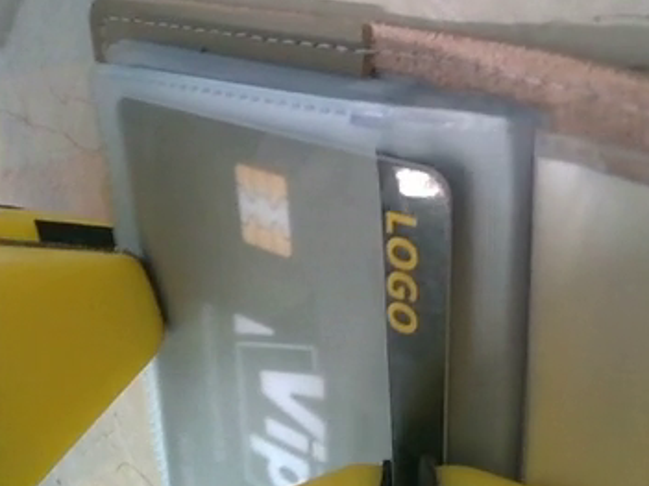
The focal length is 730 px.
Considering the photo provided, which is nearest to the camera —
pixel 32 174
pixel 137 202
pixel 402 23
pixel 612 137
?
pixel 612 137

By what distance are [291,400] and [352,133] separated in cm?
4.3

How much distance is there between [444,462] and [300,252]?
3.1 cm

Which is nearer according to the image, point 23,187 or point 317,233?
point 317,233

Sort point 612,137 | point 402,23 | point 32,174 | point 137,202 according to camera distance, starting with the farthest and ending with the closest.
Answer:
point 32,174 → point 137,202 → point 402,23 → point 612,137

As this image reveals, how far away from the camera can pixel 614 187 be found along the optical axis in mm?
64

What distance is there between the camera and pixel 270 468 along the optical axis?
0.115 meters

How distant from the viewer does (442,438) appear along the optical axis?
8.5cm

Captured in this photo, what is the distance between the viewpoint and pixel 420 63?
0.082 meters

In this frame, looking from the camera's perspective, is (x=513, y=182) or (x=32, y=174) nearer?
(x=513, y=182)

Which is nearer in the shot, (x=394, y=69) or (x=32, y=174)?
(x=394, y=69)

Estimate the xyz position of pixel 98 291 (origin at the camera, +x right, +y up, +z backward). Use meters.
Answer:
(-0.032, -0.007, -0.108)

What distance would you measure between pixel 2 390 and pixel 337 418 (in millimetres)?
42

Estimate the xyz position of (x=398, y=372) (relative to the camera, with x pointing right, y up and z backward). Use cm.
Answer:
(0.9, -1.5, -8.5)

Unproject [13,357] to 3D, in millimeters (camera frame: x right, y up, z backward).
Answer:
(-39, -14, -95)

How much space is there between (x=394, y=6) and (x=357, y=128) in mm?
17

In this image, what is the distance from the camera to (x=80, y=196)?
16.4cm

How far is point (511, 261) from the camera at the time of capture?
2.83 inches

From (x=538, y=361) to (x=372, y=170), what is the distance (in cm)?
2.7

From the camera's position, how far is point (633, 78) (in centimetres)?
6.3

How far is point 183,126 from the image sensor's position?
0.334ft

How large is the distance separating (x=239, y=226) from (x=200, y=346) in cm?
2.7

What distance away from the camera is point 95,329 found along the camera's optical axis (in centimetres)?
10.7
